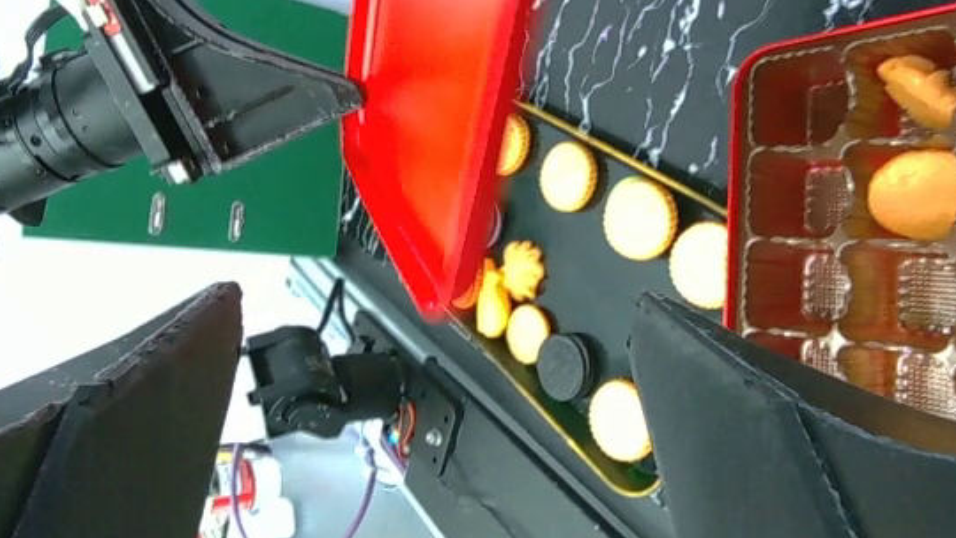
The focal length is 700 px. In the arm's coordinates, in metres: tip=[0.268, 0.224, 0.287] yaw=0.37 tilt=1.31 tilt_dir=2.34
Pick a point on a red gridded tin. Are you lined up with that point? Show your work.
Red gridded tin: pixel (884, 312)
Spot straight below the gripper: (948, 324)
Gap right in the image ≈ -0.021 m
Gap up in the image ≈ 0.007 m
Image right, in the arm's axes = (cos(yaw), sin(yaw)) = (cos(0.37), sin(0.37)) = (0.932, 0.362)
Image up, in the arm's axes = (-sin(yaw), cos(yaw)) = (-0.362, 0.932)
Move = gap right · image right + gap up · image up = -0.021 · (0.932, 0.362) + 0.007 · (-0.362, 0.932) = (-0.022, -0.001) m
Goal = tip + move = (0.268, 0.224) + (-0.022, -0.001) = (0.246, 0.223) m
Length of the move = √((-0.022)² + (-0.001)²) = 0.022 m
Lined up (within 0.02 m)? 0.022 ≥ 0.02, so no
